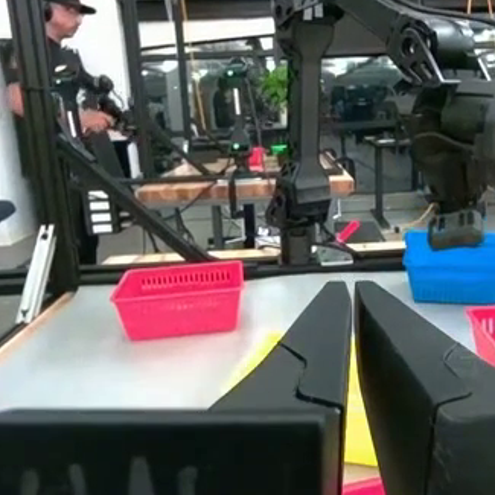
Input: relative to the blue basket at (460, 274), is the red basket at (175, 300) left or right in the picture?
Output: Left
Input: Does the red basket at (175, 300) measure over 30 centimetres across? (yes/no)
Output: No
